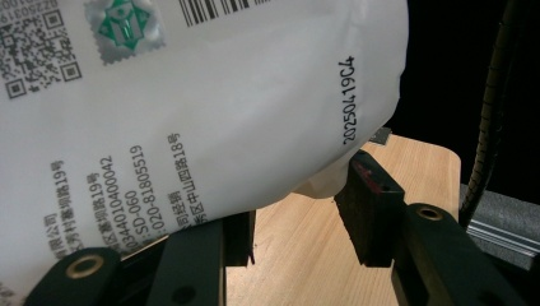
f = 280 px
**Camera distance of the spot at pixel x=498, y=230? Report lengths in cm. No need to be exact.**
99 cm

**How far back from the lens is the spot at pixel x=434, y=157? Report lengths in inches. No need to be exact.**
13 in

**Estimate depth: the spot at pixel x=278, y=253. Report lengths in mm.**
216 mm

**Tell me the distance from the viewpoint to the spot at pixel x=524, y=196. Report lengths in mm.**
1011 mm

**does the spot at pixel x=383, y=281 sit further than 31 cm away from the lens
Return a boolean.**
false

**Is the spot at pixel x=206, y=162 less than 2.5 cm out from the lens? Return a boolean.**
false

